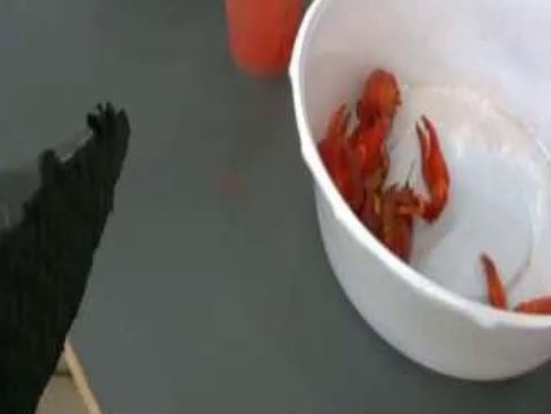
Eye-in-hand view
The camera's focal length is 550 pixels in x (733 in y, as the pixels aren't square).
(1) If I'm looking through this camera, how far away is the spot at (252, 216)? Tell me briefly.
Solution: Close to 38.4 centimeters.
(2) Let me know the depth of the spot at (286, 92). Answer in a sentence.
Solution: The camera is 43.8 centimeters from the spot at (286, 92).
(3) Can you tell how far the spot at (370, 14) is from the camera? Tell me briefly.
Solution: Close to 39.0 centimeters.
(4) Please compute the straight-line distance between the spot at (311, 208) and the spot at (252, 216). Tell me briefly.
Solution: Best guess: 4.1 centimeters.
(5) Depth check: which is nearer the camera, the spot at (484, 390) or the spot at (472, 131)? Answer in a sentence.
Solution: The nearer one is the spot at (484, 390).
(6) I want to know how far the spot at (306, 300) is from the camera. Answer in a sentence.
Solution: The spot at (306, 300) sits about 35.7 centimeters away.
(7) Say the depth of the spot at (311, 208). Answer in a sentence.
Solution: The camera is 38.9 centimeters from the spot at (311, 208).
